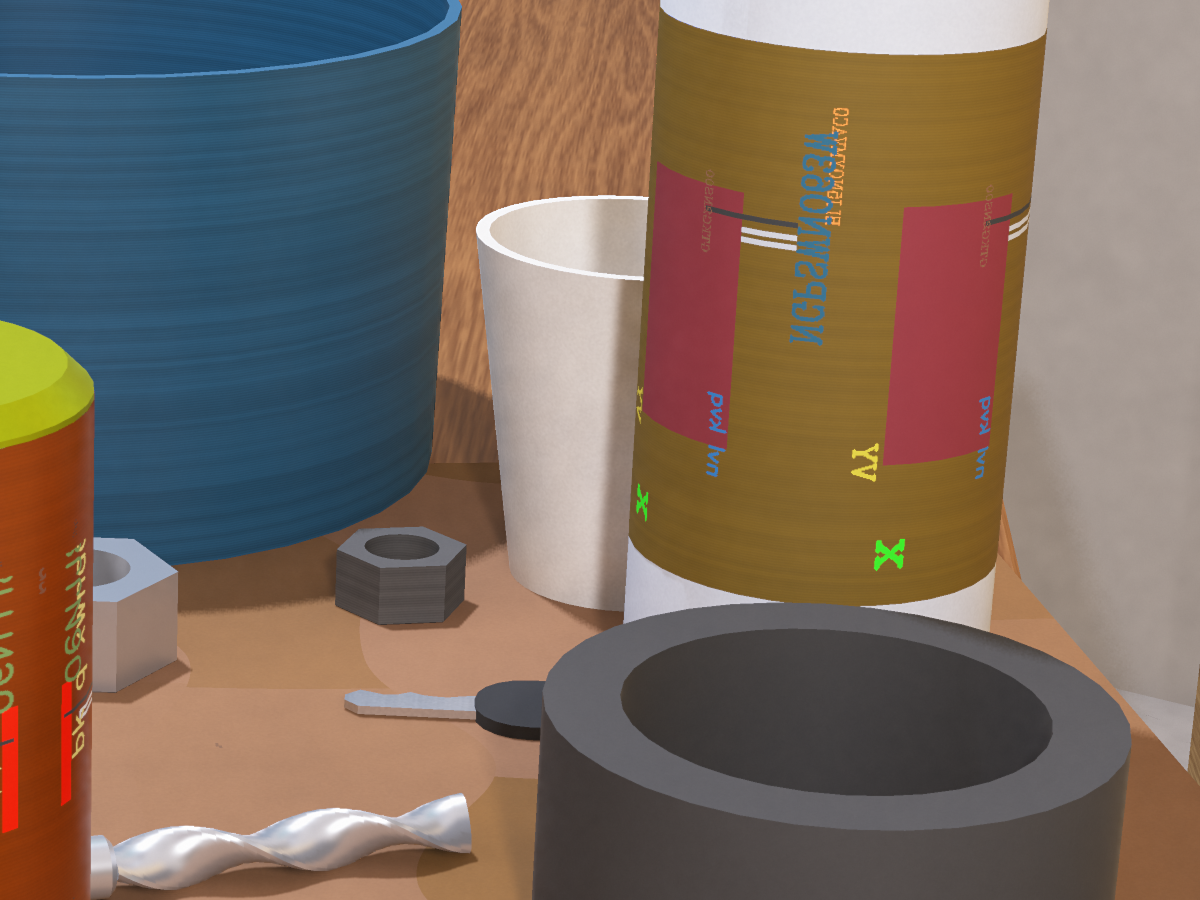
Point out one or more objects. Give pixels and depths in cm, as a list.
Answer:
- nut (400, 575): 76.4 cm

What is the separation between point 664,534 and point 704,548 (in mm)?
11

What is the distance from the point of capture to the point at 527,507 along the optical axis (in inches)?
30.84

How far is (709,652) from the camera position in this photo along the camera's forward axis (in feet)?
2.096

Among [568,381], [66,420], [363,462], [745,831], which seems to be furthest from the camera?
[363,462]

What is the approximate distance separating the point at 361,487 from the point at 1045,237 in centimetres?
242.8

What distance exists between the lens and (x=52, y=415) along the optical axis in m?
0.513

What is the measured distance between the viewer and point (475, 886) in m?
0.643

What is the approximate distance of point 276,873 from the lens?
0.643 m

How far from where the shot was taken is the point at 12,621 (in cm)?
51.4

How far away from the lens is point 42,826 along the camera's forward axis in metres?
0.529

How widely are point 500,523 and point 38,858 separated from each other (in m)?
0.314

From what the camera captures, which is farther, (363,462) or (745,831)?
(363,462)

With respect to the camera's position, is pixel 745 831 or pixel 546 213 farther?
pixel 546 213

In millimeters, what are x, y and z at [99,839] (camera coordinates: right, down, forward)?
(-90, 70, 626)

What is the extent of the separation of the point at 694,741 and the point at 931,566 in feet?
0.229

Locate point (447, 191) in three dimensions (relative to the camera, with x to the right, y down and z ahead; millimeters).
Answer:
(-38, -64, 854)

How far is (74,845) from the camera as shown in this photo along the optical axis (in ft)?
1.771
